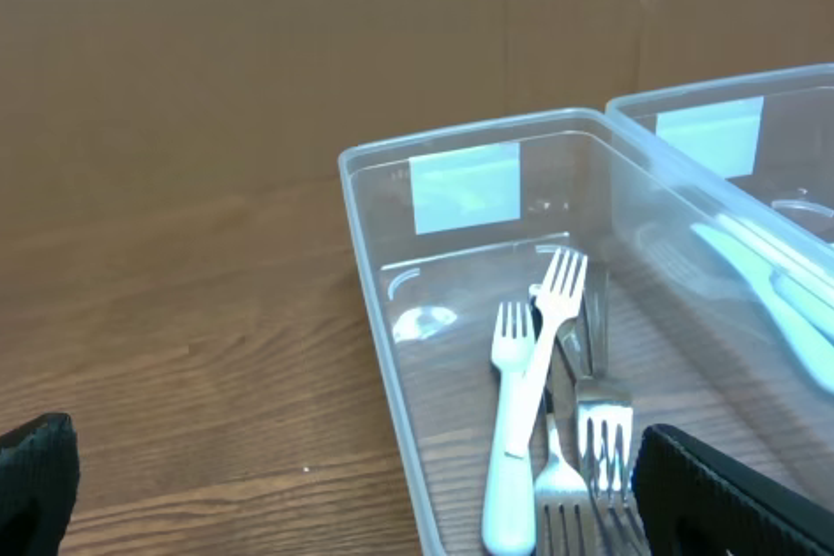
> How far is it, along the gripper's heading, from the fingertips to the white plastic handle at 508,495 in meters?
0.111 meters
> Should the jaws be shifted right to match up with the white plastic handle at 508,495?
yes
